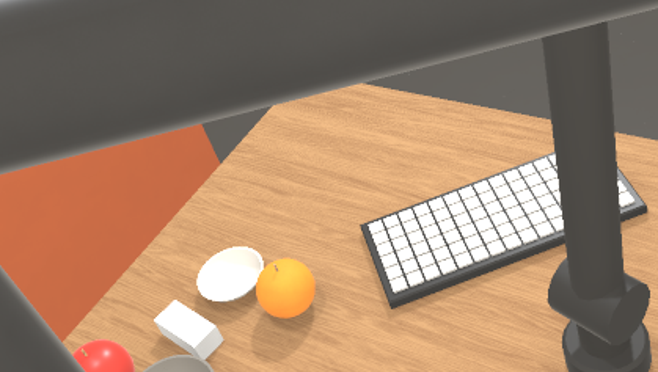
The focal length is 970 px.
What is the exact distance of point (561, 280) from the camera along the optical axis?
87.8cm

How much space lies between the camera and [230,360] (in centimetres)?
108.1

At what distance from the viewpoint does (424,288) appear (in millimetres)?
1058

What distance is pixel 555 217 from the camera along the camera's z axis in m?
1.07

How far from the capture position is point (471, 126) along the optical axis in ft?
4.08

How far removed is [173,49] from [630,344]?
702 mm

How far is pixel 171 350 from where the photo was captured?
3.657ft

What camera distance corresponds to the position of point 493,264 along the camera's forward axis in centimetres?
105.7

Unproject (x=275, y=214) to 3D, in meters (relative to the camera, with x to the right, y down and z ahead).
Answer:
(-0.067, 0.035, 1.228)

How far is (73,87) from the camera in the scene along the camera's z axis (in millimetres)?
330

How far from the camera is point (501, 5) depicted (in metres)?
0.33

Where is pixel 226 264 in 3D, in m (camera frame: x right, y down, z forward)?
(-0.123, 0.094, 1.178)

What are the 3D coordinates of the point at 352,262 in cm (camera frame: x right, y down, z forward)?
(2.8, 8.9, 113.3)
